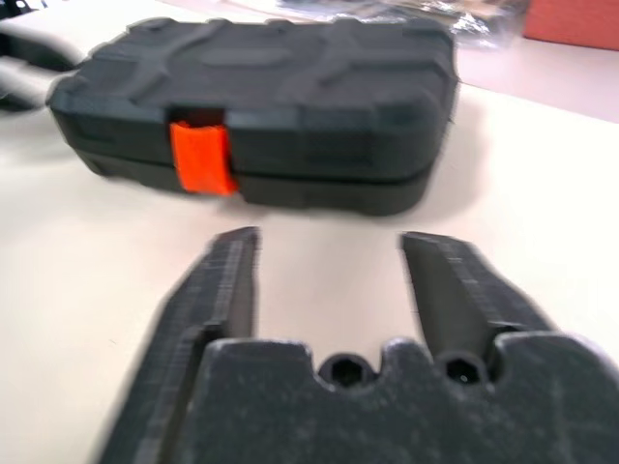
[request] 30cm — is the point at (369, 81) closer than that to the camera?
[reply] yes
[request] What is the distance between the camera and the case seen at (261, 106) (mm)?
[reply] That's 176mm.
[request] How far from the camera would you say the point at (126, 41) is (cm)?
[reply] It's about 25.7cm away.
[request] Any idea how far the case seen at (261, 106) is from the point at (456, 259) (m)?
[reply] The distance is about 0.127m.
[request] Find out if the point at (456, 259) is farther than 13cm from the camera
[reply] no
